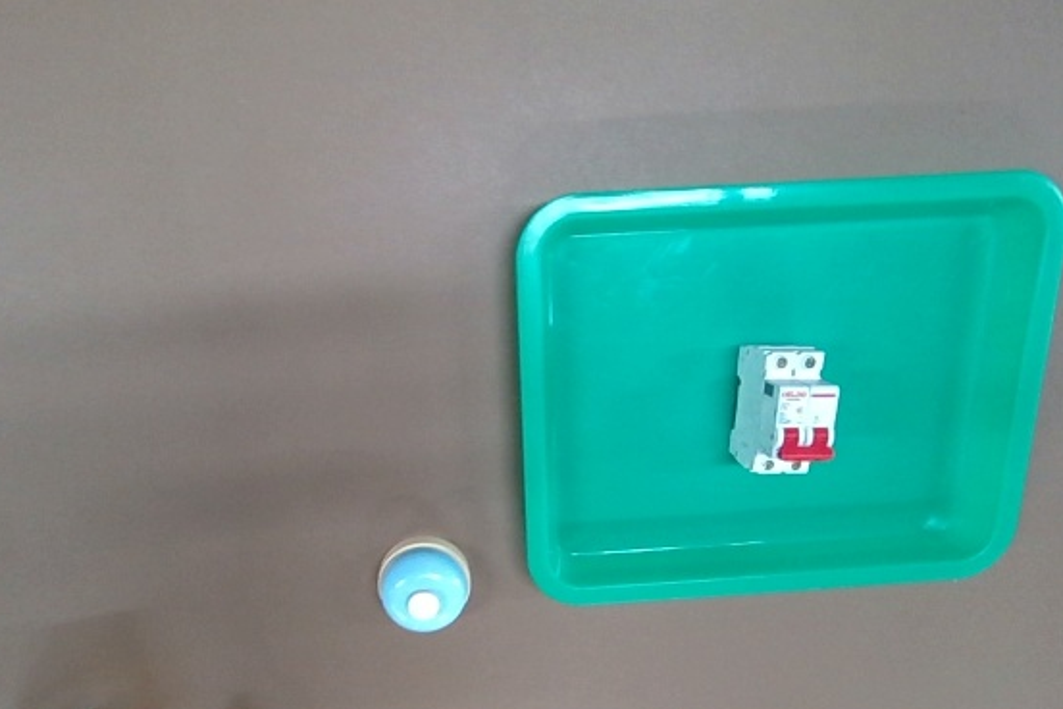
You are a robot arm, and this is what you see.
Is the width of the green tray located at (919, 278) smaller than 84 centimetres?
Yes.

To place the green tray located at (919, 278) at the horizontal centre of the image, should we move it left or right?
Left.

